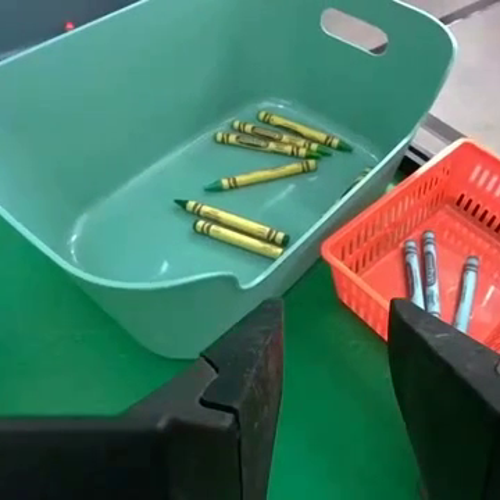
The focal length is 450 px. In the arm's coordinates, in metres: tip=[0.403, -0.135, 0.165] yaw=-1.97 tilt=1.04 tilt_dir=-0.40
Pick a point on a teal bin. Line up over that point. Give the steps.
Teal bin: pixel (75, 129)
Where the gripper would land: (320, 476)
Error right in the image ≈ -0.159 m
Error up in the image ≈ 0.186 m
Image right, in the arm's axes = (cos(yaw), sin(yaw)) = (cos(-1.97), sin(-1.97)) = (-0.389, -0.921)
Image up, in the arm's axes = (-sin(yaw), cos(yaw)) = (0.921, -0.389)
Move = error right × image right + error up × image up = -0.159 × (-0.389, -0.921) + 0.186 × (0.921, -0.389) = (0.233, 0.074) m
Goal = tip + move = (0.403, -0.135) + (0.233, 0.074) = (0.636, -0.061) m
Distance to move = √(0.233² + 0.074²) = 0.244 m
Lined up already (within 0.02 m)? 0.244 ≥ 0.02, so no
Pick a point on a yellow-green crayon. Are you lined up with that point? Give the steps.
Yellow-green crayon: pixel (315, 136)
Where the gripper would land: (320, 476)
Error right in the image ≈ -0.001 m
Error up in the image ≈ 0.261 m
Image right, in the arm's axes = (cos(yaw), sin(yaw)) = (cos(-1.97), sin(-1.97)) = (-0.389, -0.921)
Image up, in the arm's axes = (-sin(yaw), cos(yaw)) = (0.921, -0.389)
Move = error right × image right + error up × image up = -0.001 × (-0.389, -0.921) + 0.261 × (0.921, -0.389) = (0.241, -0.101) m
Goal = tip + move = (0.403, -0.135) + (0.241, -0.101) = (0.644, -0.236) m
Distance to move = √(0.241² + (-0.101)²) = 0.261 m
Lined up (within 0.02 m)? 0.261 ≥ 0.02, so no
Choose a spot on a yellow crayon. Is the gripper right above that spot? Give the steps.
Yellow crayon: pixel (204, 228)
Where the gripper would land: (320, 476)
Error right in the image ≈ -0.080 m
Error up in the image ≈ 0.157 m
Image right, in the arm's axes = (cos(yaw), sin(yaw)) = (cos(-1.97), sin(-1.97)) = (-0.389, -0.921)
Image up, in the arm's axes = (-sin(yaw), cos(yaw)) = (0.921, -0.389)
Move = error right × image right + error up × image up = -0.080 × (-0.389, -0.921) + 0.157 × (0.921, -0.389) = (0.176, 0.013) m
Goal = tip + move = (0.403, -0.135) + (0.176, 0.013) = (0.579, -0.122) m
Distance to move = √(0.176² + 0.013²) = 0.176 m
Lined up (within 0.02 m)? 0.176 ≥ 0.02, so no
